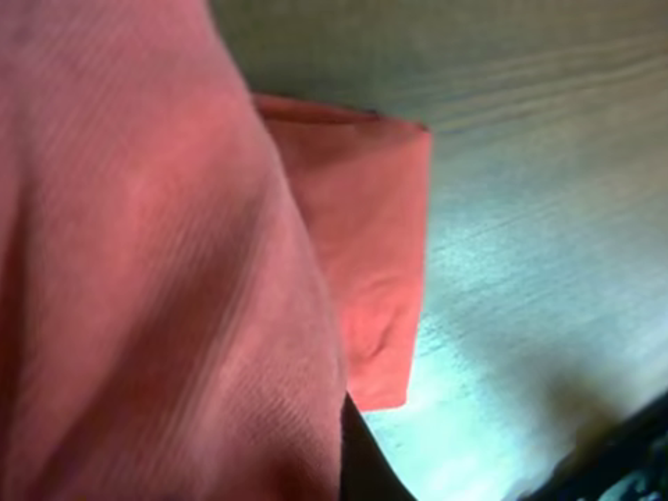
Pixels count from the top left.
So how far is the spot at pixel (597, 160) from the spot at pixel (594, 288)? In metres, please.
0.10 m
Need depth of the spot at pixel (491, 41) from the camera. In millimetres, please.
279 mm
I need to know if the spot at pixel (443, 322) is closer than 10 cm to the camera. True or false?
False
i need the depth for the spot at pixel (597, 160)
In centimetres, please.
34 cm
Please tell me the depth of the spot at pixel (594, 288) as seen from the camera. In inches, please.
15 in
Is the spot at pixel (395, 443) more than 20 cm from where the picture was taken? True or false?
True
